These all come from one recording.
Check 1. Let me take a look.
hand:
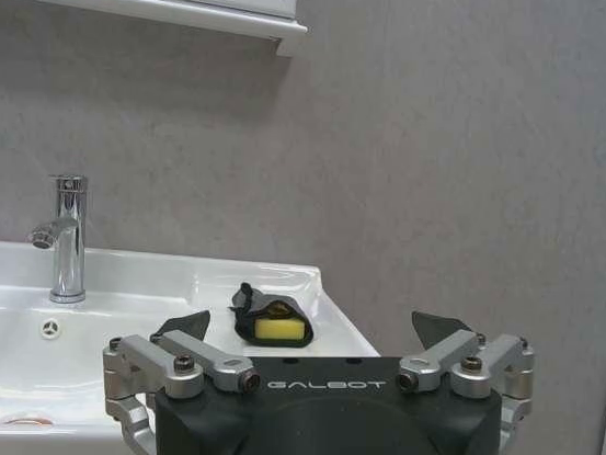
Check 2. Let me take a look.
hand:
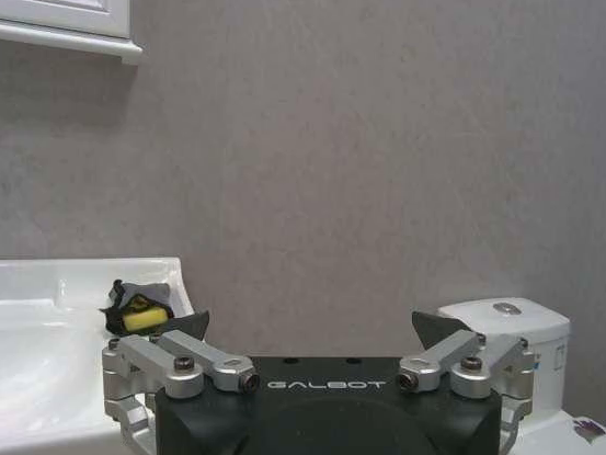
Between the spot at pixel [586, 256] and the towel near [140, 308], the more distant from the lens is the spot at pixel [586, 256].
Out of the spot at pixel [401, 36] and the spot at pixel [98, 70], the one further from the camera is the spot at pixel [401, 36].
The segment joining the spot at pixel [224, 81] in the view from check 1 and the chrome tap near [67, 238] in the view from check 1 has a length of 13.9 inches.
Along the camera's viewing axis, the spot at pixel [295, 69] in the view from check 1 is 28.7 inches out.
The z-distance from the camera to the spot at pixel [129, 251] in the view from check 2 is 29.8 inches.
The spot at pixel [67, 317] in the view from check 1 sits 23.6 inches from the camera.
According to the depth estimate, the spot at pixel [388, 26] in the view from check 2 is 32.9 inches from the camera.
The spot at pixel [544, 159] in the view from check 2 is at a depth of 41.7 inches.
